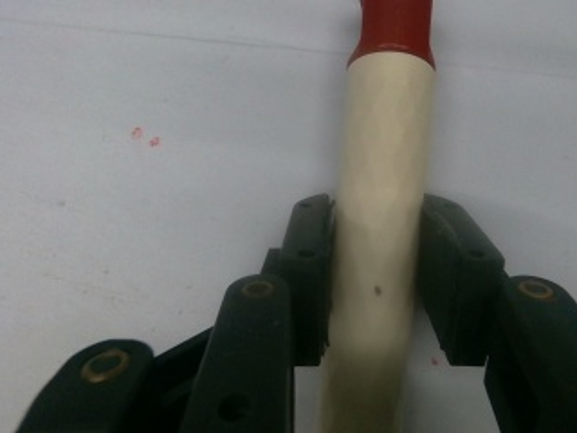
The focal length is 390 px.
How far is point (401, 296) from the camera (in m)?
0.085
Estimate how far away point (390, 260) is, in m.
0.085
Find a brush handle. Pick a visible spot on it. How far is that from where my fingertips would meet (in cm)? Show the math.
Where the fingertips would meet: pixel (372, 239), depth ≈ 11.2 cm
Brush handle: pixel (384, 217), depth ≈ 8.5 cm
Ahead = object depth - fingertip depth = 8.5 - 11.2 = -2.7 cm
Right of the fingertips ≈ 0.1 cm
Down from the fingertips ≈ -0.6 cm
Distance = √(ahead² + right² + down²) = √((-2.7)² + 0.1² + (-0.6)²) = 2.8 cm
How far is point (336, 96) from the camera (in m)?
0.118
